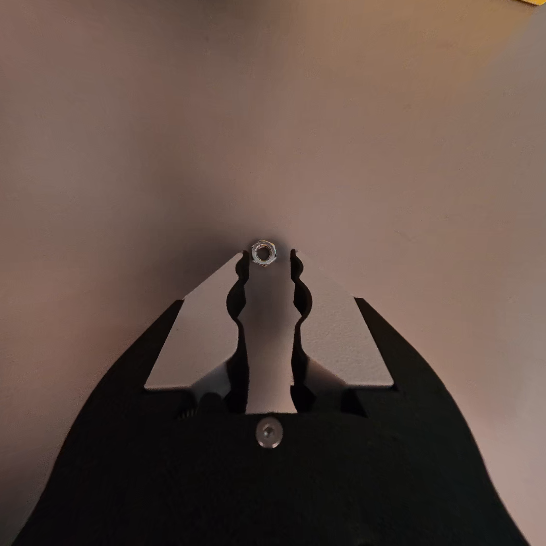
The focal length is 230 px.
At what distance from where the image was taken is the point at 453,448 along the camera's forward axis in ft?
0.166

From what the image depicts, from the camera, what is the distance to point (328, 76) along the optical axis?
174mm

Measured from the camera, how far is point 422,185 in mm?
177

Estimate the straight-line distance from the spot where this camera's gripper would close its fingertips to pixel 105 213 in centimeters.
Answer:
11.3

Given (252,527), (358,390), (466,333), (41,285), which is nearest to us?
(252,527)

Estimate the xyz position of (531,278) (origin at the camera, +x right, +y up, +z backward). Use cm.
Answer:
(20.6, -0.4, -18.2)

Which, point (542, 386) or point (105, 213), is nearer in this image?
point (105, 213)

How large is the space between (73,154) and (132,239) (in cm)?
6.9

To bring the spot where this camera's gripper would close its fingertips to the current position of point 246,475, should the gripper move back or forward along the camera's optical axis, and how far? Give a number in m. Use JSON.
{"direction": "back", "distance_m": 0.108}

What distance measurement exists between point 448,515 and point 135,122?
0.739 ft

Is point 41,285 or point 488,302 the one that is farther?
point 488,302

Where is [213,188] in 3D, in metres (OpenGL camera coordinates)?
(-0.042, 0.060, -0.161)

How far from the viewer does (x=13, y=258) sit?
14.6cm

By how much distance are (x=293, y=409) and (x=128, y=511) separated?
0.448 feet

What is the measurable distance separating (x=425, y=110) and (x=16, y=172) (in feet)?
0.968

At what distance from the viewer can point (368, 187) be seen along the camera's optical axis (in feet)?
0.567

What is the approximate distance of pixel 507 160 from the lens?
0.185 meters

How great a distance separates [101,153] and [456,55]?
0.925 ft

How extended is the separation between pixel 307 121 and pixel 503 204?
169mm

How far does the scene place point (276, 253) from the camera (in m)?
0.163

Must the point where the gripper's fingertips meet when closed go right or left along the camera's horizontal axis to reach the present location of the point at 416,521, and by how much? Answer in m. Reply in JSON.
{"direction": "right", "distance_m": 0.026}

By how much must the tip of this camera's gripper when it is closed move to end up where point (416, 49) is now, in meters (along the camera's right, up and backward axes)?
(0.115, 0.163, -0.029)

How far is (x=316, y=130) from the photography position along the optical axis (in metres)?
0.171

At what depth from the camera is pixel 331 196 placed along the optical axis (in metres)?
0.169

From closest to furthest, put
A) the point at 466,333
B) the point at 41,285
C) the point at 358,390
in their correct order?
the point at 358,390 → the point at 41,285 → the point at 466,333

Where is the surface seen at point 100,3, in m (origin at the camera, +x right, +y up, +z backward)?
(-0.120, 0.188, -0.159)

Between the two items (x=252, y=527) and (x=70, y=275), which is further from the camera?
(x=70, y=275)
